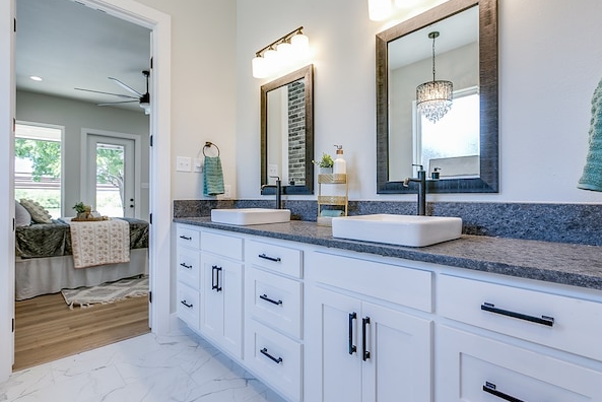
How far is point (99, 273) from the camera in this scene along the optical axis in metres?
3.63

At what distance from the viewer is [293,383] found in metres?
1.35

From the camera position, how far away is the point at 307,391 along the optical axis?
4.27ft

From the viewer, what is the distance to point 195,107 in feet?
8.19

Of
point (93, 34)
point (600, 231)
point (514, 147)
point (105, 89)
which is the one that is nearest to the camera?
point (600, 231)

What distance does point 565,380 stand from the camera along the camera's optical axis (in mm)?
686

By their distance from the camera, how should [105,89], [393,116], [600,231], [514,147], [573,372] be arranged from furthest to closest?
[105,89] → [393,116] → [514,147] → [600,231] → [573,372]

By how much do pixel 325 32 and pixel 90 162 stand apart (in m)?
5.38

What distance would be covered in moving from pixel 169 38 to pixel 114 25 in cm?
133

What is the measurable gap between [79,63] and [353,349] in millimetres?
4762

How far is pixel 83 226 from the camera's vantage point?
11.5ft

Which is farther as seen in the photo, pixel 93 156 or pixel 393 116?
pixel 93 156

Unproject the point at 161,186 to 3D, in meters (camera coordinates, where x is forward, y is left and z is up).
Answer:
(2.31, 1.00, 0.11)

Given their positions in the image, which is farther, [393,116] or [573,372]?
[393,116]

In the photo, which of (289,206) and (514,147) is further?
(289,206)

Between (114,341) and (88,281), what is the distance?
5.53 ft

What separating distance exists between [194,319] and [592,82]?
2307mm

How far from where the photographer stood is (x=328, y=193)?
6.06ft

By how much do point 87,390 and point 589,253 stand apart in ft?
7.33

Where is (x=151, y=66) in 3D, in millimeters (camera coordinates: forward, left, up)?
(2341, 1091, 987)

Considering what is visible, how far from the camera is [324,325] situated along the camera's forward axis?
48.2 inches

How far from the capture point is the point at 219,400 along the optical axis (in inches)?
61.6

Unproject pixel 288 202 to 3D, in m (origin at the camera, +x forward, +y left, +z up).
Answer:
(2.22, 0.08, -0.01)
